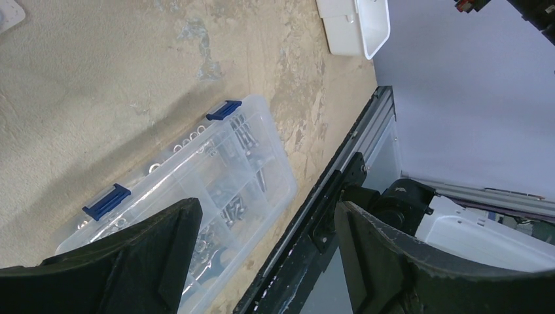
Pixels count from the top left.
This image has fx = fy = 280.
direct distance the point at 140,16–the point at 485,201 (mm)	792
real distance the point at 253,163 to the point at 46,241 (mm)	171
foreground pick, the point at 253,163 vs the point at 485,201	point at 253,163
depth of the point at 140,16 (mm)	217
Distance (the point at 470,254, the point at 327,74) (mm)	323
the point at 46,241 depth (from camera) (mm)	192
